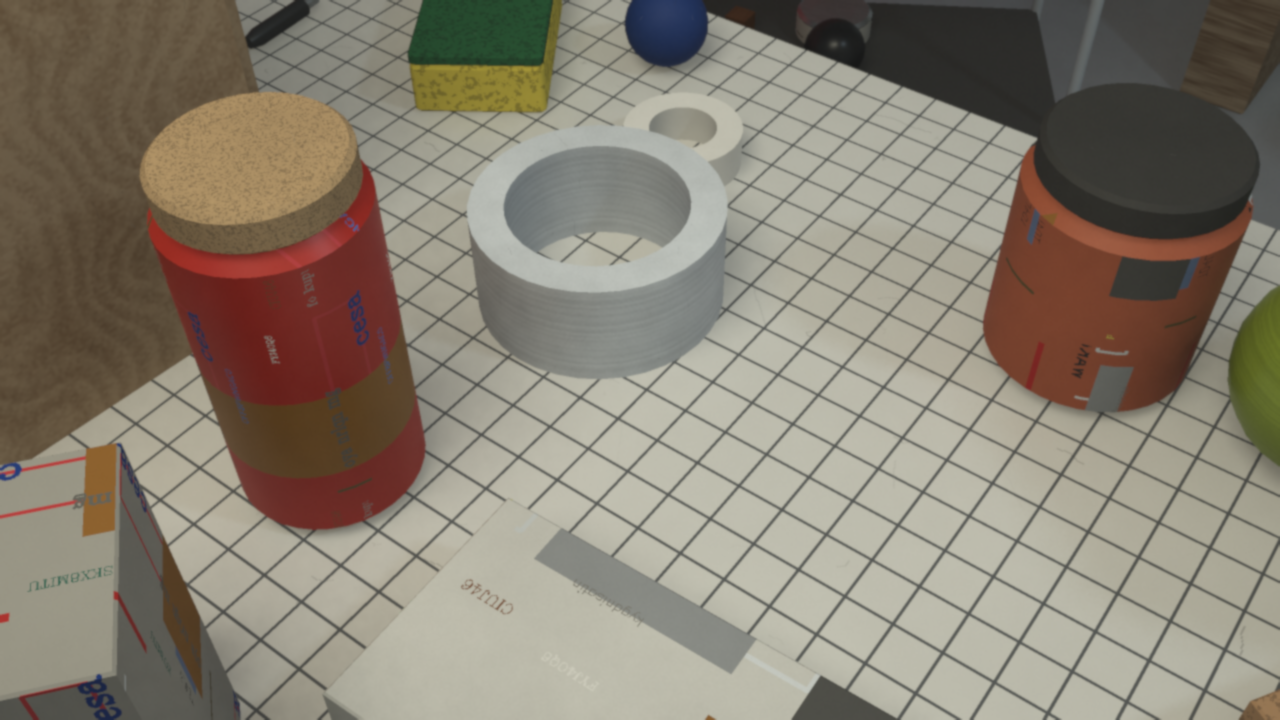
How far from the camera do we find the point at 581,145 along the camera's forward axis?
56.0 centimetres

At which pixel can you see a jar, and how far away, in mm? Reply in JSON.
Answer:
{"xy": [288, 304], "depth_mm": 395}

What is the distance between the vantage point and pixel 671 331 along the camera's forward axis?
0.525 metres

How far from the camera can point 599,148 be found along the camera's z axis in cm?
56.0

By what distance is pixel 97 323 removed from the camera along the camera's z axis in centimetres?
49.9

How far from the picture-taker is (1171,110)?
18.81 inches

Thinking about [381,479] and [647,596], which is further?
[381,479]

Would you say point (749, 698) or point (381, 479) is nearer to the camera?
point (749, 698)

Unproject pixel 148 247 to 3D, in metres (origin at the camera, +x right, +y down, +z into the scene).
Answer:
(-0.187, -0.043, 0.500)

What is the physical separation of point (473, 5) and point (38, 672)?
0.452 m

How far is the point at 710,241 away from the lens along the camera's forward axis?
0.516 m

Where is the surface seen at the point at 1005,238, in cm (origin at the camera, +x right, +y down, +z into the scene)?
(14.0, -4.7, 50.5)

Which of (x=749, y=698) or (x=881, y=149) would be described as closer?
(x=749, y=698)

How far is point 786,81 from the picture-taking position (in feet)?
2.211

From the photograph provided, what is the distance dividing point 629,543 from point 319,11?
0.398 metres

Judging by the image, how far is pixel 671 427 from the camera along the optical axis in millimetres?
513

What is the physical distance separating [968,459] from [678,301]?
0.126 m

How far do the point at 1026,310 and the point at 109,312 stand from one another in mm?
347
